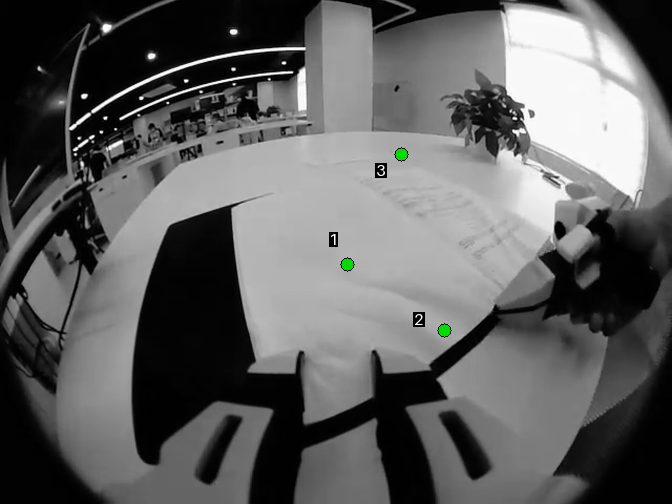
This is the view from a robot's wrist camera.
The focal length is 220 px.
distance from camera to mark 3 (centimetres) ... 56
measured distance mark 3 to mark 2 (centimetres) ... 55
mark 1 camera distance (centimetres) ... 19
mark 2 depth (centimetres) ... 13
